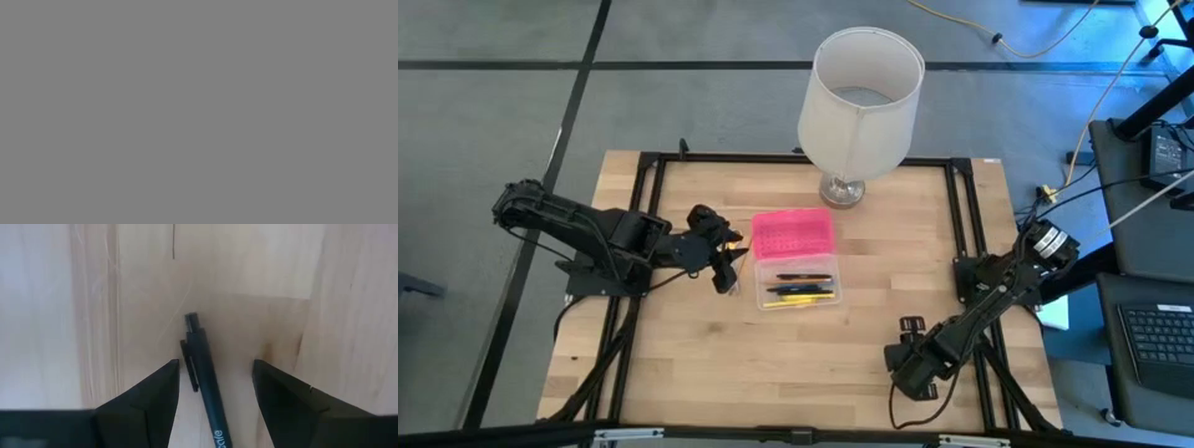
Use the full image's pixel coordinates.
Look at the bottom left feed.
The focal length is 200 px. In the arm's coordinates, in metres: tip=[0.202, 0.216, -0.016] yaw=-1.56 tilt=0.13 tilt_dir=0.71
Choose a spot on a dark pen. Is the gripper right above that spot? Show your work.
Dark pen: at (205, 386)
Going straight down, the gripper lands at: (218, 370)
Gap right in the picture ≈ -0.007 m
Gap up in the picture ≈ -0.005 m
Picture right, in the arm's axes = (cos(yaw), sin(yaw)) = (cos(-1.56), sin(-1.56)) = (0.011, -1.000)
Picture up, in the arm's axes = (-sin(yaw), cos(yaw)) = (1.000, 0.011)
Move = gap right * picture right + gap up * picture up = -0.007 * (0.011, -1.000) + (-0.005) * (1.000, 0.011) = (-0.005, 0.007) m
Goal = tip + move = (0.202, 0.216) + (-0.005, 0.007) = (0.197, 0.223) m
Distance to move = sqrt((-0.005)^2 + 0.007^2) = 0.009 m
Lined up (within 0.02 m)? 0.009 < 0.02, so yes
